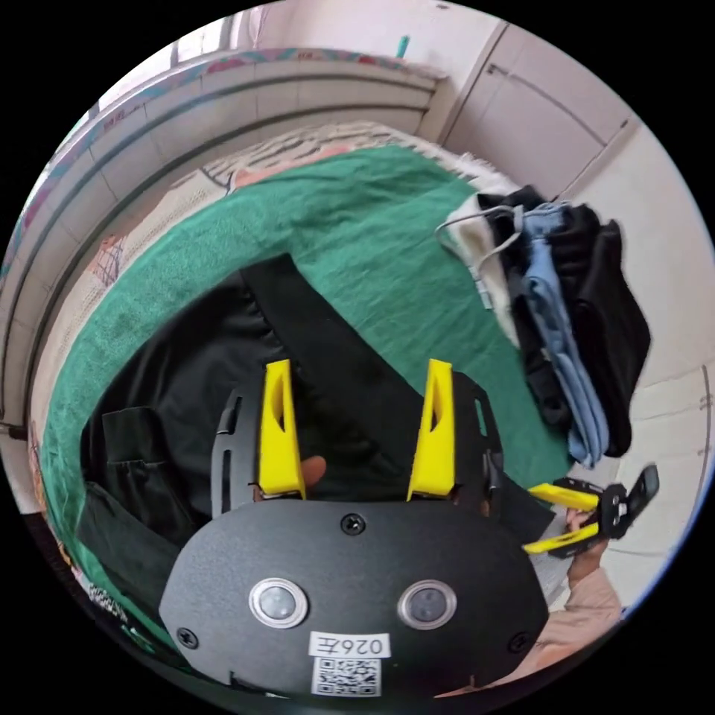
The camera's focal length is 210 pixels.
Q1. what is distance of the point at 325,293 to the camera
(Unit: cm)
A1. 28.4 centimetres

Q2. The point at 458,363: how much farther than the point at 436,534 in cm?
A2. 25.8 centimetres

Q3. Compute the depth of the point at 300,258 in camera coordinates. (Unit: cm)
A3. 28.9 centimetres

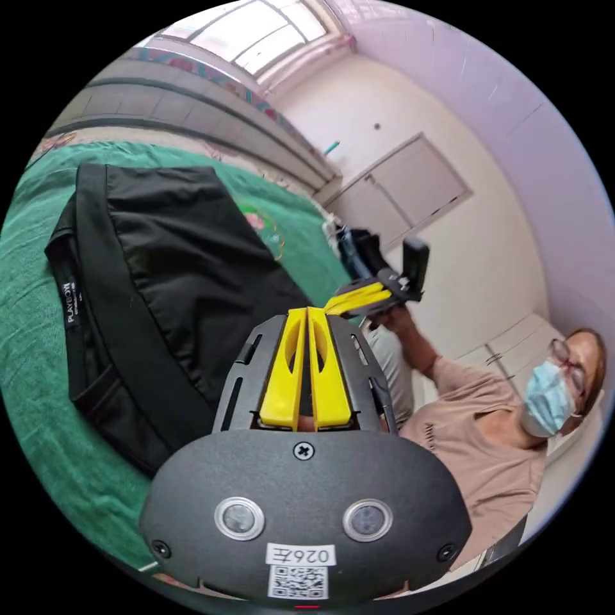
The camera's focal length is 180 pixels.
Q4. what is distance of the point at 252,190 to the camera
(Unit: cm)
A4. 56.3 centimetres

Q5. Compute the depth of the point at 234,381 in camera coordinates. (Unit: cm)
A5. 7.3 centimetres

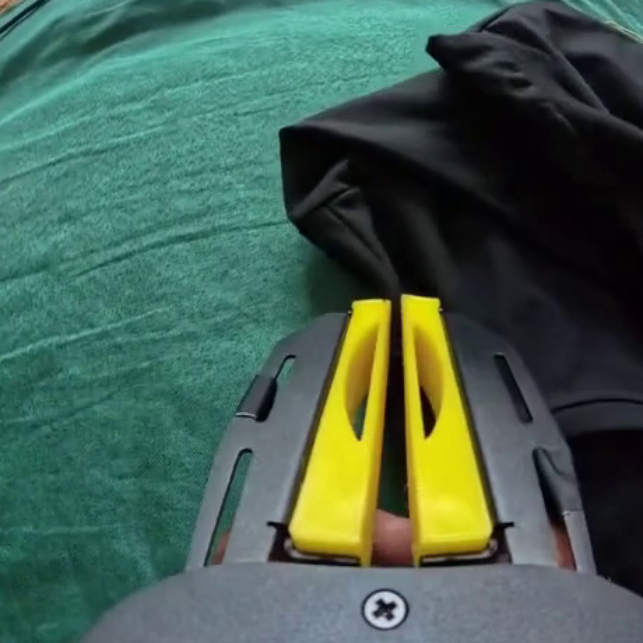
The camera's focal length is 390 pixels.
Q6. what is distance of the point at 390,77 to the camera
(Unit: cm)
A6. 30.5 centimetres

Q7. Compute the depth of the point at 101,555 in camera coordinates. (Unit: cm)
A7. 21.3 centimetres

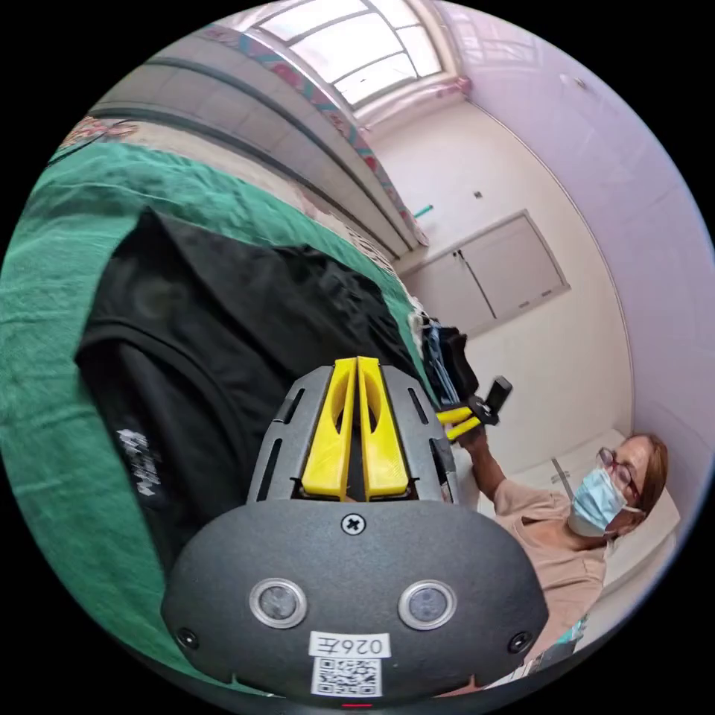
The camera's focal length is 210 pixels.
Q8. what is distance of the point at 188,278 to the camera
(Unit: cm)
A8. 20.4 centimetres

Q9. Compute the depth of the point at 436,336 in camera coordinates. (Unit: cm)
A9. 107.6 centimetres

